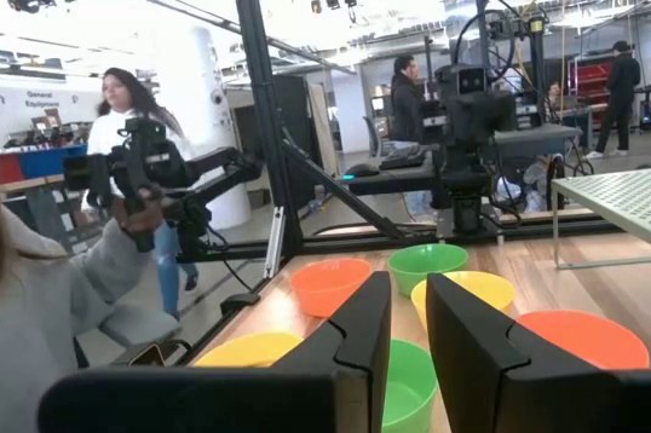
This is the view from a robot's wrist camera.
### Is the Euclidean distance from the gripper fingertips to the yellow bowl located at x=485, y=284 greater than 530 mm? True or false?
False.

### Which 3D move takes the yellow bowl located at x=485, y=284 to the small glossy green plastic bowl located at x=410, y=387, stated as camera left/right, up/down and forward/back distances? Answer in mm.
107 mm to the left, then 78 mm down, then 125 mm back.

